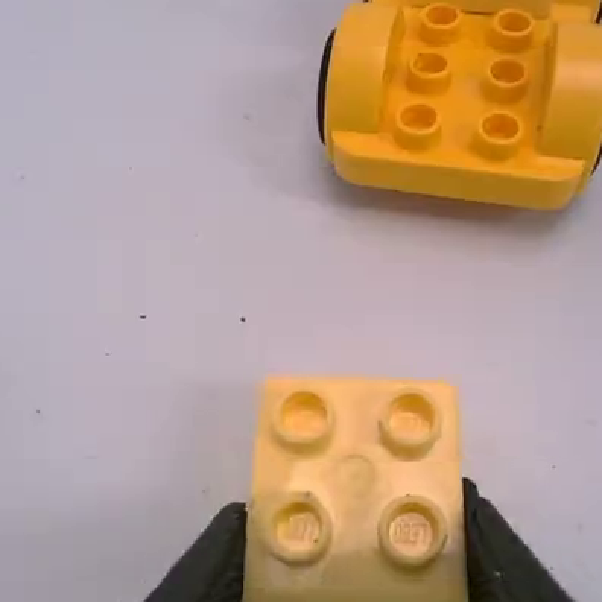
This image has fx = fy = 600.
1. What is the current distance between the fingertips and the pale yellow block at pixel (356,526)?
Approx. 1.0 centimetres
